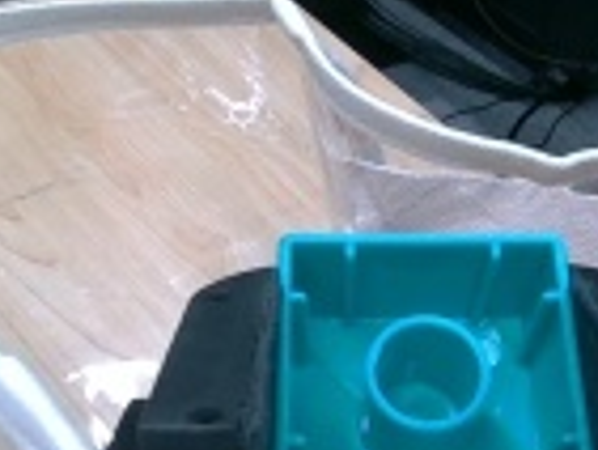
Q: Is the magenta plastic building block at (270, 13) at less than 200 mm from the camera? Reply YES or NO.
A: I can't see the magenta plastic building block here.
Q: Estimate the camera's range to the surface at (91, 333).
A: The surface at (91, 333) appears at a camera distance of 394 mm.
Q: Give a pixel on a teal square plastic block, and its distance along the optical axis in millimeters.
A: (426, 375), 97 mm
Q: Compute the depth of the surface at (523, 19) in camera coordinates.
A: Measured from the camera, the surface at (523, 19) is 1631 mm away.
